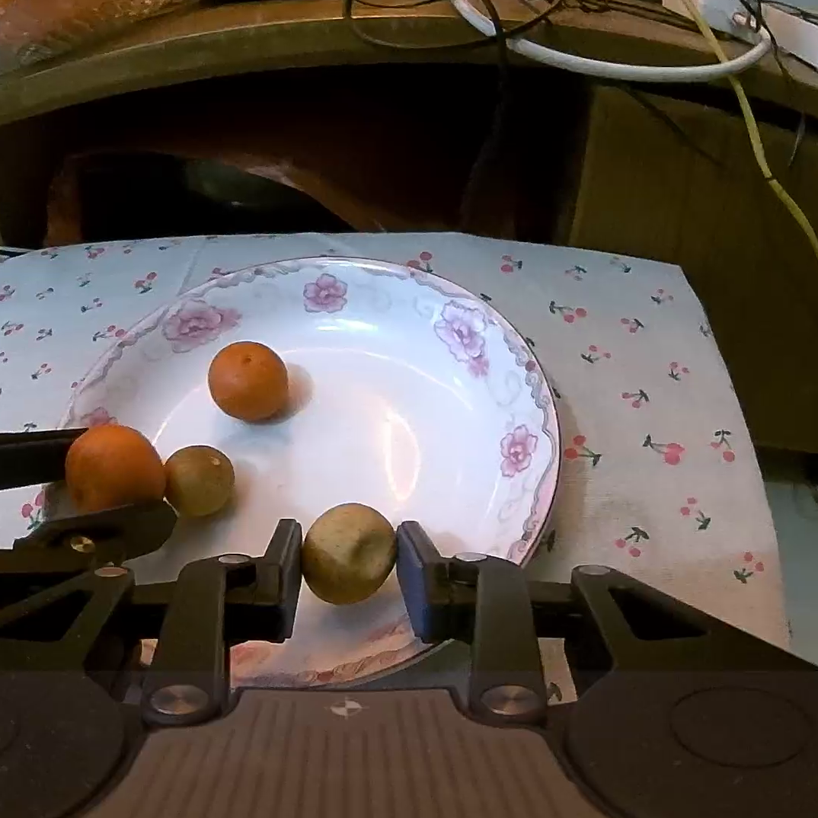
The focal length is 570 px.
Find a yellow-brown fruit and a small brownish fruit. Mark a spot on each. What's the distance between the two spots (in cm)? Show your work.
Yellow-brown fruit: pixel (349, 552), depth ≈ 13.1 cm
Small brownish fruit: pixel (201, 480), depth ≈ 18.3 cm
Offset across the image ≈ 5.0 cm
Depth offset = 18.3 − 13.1 = 5.2 cm
Distance = √(offset across the image² + depth offset²) = √(5.0² + 5.2²) = 7.2 cm
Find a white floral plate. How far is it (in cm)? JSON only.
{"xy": [422, 409], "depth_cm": 21.6}
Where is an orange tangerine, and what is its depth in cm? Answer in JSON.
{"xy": [115, 468], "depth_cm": 16.3}
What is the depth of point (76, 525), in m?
0.14
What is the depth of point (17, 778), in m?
0.04
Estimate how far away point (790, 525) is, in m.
0.44
